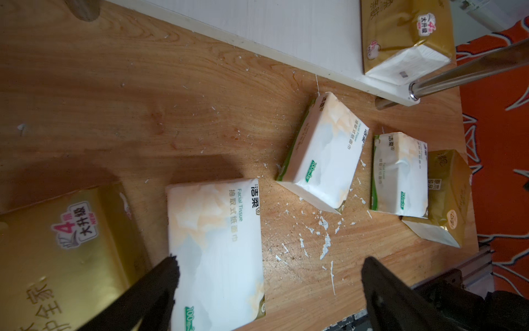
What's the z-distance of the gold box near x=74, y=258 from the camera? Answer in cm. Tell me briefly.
Depth: 11.8 centimetres.

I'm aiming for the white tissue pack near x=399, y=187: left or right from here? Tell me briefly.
right

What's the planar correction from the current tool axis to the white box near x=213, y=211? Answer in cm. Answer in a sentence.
In the gripper's own frame, pointing the fingers straight at the white box near x=213, y=211 calls for a shift of 5.0 centimetres left and 3.1 centimetres down.

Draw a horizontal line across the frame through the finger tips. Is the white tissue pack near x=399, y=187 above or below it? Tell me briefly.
The white tissue pack near x=399, y=187 appears above the finger tips in the frame.

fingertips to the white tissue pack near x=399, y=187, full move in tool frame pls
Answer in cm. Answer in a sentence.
Move 21.4 centimetres right, 8.4 centimetres down and 18.6 centimetres forward.

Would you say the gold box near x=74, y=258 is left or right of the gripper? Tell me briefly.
From what I can see, left.

